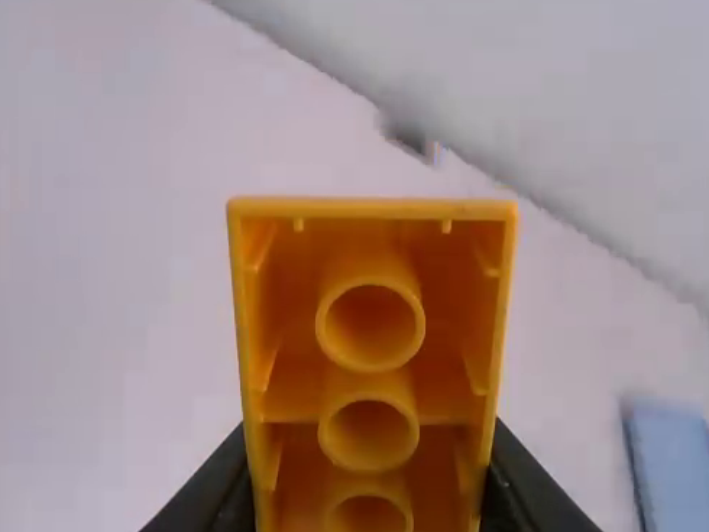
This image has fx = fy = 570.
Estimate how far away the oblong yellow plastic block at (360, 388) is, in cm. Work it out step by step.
Physical size ≈ 3.2 cm
Edge pixels: (242, 388), (498, 388)
Apparent size = 498 − 242 = 256 px
Distance = focal length × physical size ÷ apparent size = 570 × 3.2 ÷ 256 = 7.1 cm
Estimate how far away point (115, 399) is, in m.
0.267
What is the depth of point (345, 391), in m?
0.072
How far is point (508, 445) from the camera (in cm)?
7.7
